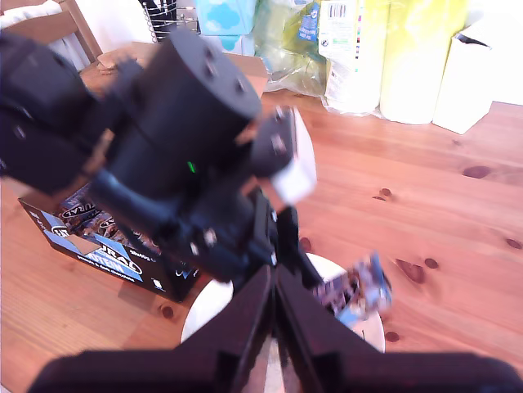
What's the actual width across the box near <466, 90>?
7.5 cm
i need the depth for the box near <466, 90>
58.6 cm
